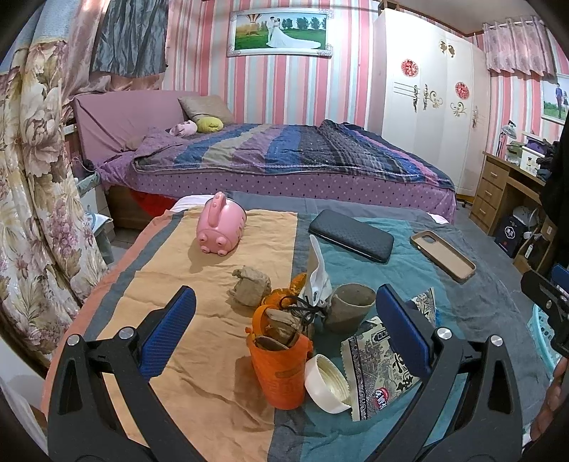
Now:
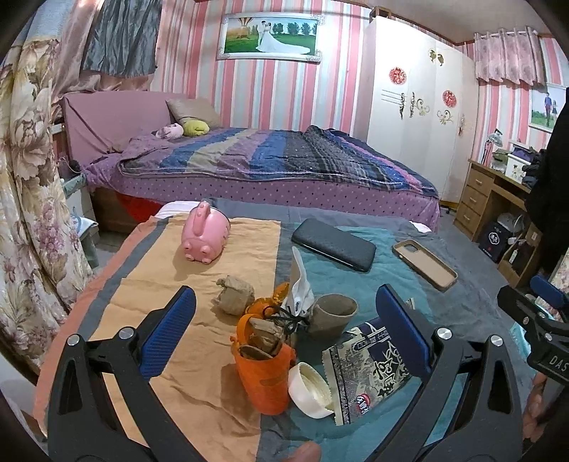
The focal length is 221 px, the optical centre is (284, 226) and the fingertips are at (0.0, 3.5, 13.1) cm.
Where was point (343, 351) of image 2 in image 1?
[362, 342]
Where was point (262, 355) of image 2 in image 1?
[278, 346]
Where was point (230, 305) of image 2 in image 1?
[246, 296]
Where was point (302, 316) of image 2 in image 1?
[320, 306]
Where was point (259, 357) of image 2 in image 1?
[274, 349]
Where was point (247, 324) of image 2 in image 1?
[263, 316]
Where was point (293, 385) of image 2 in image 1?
[310, 378]
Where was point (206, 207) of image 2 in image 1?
[221, 197]
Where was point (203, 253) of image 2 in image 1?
[219, 244]
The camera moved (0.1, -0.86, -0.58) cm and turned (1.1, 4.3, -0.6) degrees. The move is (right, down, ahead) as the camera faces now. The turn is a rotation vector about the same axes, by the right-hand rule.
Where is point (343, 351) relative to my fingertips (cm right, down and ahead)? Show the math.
In image 1: (362, 342)
Lens distortion: too large to triangulate
Estimated depth ≈ 15.1 cm
Right of the camera ≈ 4.7 cm
Down from the camera ≈ 10.0 cm
Offset = (right, down, depth) - fingertips = (4.7, 10.0, 15.1) - (0.0, 3.5, 13.1) = (4.7, 6.5, 2.0) cm
Between the fingers? no
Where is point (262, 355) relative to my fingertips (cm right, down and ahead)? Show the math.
In image 1: (278, 346)
Lens distortion: too large to triangulate
Estimated depth ≈ 14.6 cm
Right of the camera ≈ -1.6 cm
Down from the camera ≈ 9.8 cm
Offset = (right, down, depth) - fingertips = (-1.6, 9.8, 14.6) - (0.0, 3.5, 13.1) = (-1.6, 6.3, 1.5) cm
Between the fingers? no
